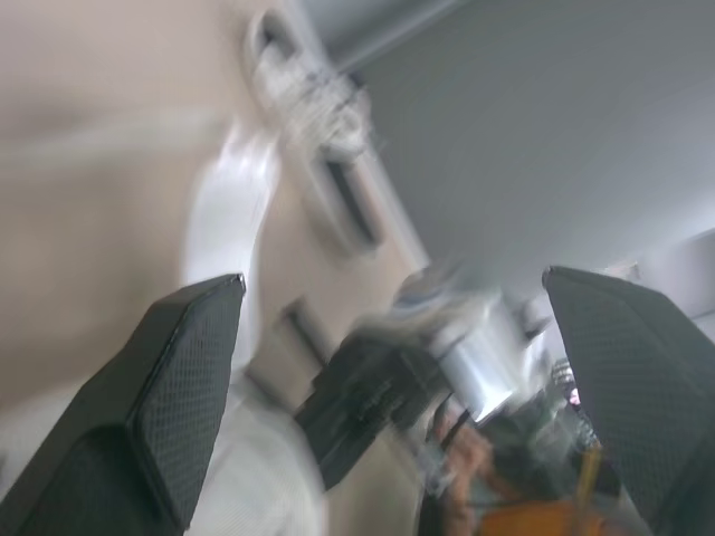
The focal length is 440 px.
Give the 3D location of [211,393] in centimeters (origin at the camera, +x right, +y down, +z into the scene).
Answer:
(-2.8, 2.4, 8.2)

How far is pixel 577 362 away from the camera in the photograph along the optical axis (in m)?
0.088

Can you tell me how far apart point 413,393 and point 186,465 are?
5.92 inches

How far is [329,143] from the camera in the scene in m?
0.420

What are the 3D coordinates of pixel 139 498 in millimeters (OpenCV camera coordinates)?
(-32, 33, 62)

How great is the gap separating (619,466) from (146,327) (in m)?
0.083

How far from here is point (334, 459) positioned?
194 mm

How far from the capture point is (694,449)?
60 mm

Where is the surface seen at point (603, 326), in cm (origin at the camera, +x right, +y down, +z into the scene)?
(4.4, 1.1, 7.8)

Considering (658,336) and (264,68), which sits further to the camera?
(264,68)

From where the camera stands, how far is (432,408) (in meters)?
0.209

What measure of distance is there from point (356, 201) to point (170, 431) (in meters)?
0.432

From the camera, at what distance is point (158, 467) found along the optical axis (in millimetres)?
60

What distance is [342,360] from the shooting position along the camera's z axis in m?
0.226

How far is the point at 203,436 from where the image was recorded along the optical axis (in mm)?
77

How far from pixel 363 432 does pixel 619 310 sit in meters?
0.160

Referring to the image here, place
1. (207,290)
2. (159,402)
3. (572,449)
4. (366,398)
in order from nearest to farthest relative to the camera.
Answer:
1. (159,402)
2. (207,290)
3. (366,398)
4. (572,449)

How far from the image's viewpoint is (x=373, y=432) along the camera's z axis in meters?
0.214

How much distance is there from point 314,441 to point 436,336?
0.231 feet

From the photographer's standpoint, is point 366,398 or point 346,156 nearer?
point 366,398

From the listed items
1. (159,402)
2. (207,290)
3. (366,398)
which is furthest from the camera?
(366,398)

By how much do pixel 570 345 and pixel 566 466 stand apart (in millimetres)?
340

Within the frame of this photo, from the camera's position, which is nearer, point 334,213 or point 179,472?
point 179,472
